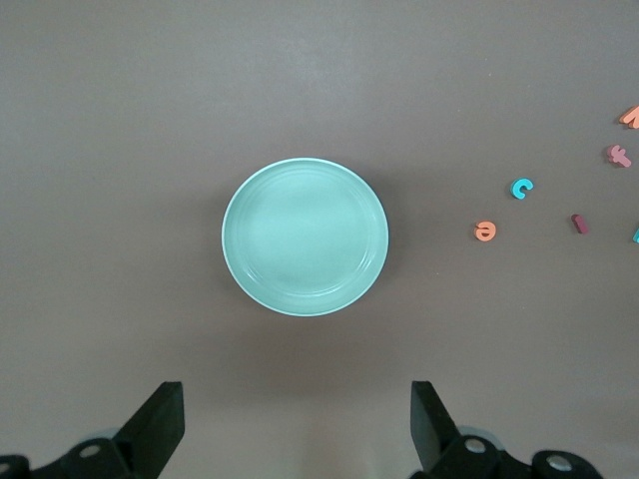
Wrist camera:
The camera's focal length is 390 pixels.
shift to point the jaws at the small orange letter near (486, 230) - Right: 21.6 cm; up: 5.1 cm
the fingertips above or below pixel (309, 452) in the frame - Above
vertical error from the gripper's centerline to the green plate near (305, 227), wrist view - Up: 5.5 cm
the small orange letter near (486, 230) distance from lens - 48.5 cm
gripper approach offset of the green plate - 31.9 cm
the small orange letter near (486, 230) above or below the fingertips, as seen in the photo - Above
